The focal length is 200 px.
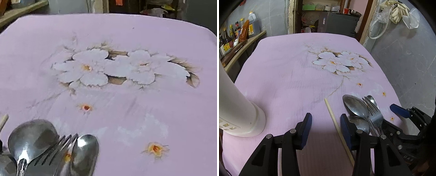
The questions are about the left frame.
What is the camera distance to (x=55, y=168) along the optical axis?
0.117m

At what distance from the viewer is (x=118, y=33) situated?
351mm

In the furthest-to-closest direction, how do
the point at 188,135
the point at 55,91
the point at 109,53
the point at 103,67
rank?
the point at 109,53, the point at 103,67, the point at 55,91, the point at 188,135

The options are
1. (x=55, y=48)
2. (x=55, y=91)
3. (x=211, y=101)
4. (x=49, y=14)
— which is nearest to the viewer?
(x=211, y=101)

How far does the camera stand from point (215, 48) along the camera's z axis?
296 mm

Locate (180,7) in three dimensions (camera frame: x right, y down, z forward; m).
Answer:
(0.466, -0.564, 1.195)

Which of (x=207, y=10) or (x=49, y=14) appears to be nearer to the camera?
(x=49, y=14)

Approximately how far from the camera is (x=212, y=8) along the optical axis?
0.911 meters

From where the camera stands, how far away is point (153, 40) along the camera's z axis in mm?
322

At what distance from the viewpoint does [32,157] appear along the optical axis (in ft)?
0.412

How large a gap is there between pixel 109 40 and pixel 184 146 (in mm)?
232

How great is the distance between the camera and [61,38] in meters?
0.349

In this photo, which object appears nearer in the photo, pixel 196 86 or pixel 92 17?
pixel 196 86

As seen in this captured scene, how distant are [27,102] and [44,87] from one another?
3.1 centimetres

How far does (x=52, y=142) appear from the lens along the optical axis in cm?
14.2

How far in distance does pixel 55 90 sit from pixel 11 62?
0.447 ft

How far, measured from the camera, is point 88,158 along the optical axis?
132 mm

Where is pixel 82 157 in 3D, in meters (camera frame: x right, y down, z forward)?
(-0.019, 0.048, 0.132)

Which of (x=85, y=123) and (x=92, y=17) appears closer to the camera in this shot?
(x=85, y=123)

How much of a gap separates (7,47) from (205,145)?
1.215 feet

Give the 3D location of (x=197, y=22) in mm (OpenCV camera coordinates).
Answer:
(478, -391, 987)

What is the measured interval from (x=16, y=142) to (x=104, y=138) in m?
0.070

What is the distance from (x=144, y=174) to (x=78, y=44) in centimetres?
25.0
